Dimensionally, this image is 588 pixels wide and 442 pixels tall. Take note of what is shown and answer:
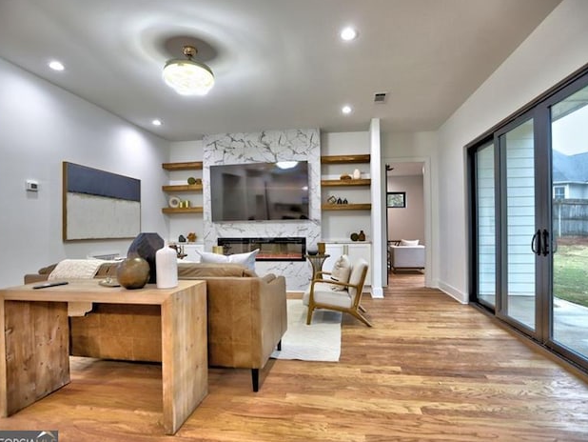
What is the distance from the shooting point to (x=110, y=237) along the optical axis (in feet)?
15.0

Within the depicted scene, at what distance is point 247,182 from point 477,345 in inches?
173

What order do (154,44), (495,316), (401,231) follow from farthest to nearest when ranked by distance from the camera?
(401,231) → (495,316) → (154,44)

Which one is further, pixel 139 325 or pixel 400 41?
pixel 400 41

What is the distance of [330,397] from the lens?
2.03 meters

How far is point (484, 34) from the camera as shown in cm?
283

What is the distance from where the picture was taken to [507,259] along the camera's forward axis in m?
3.47

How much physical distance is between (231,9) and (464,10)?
1937 mm

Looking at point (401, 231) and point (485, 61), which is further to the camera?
point (401, 231)

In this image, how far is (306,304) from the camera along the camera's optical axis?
3.63 meters

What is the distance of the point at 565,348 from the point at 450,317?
4.44 ft

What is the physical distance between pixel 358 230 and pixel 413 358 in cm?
340

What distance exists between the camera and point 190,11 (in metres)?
2.49

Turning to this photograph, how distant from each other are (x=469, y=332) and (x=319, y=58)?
339 cm

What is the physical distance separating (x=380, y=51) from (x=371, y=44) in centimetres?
18

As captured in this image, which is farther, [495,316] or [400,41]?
[495,316]

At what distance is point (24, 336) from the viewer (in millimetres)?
1999

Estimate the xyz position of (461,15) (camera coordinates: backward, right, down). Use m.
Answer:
(-2.57, 1.44, -1.75)

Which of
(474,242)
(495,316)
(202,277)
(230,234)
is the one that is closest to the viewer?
(202,277)

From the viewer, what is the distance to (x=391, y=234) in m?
9.22

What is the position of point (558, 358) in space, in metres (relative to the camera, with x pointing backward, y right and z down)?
(-2.50, 2.23, 1.16)

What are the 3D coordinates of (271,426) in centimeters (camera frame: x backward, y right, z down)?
(-174, -13, 120)

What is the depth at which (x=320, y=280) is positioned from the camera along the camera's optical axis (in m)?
3.37
